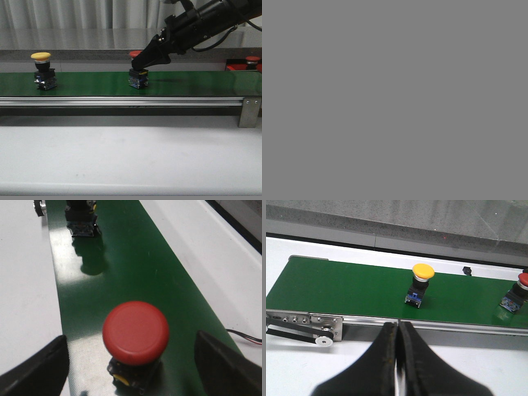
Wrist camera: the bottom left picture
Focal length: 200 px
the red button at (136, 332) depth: 0.117 m
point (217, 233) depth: 0.381 m
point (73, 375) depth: 0.171 m
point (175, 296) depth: 0.216 m
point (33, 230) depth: 0.407 m
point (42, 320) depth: 0.285 m
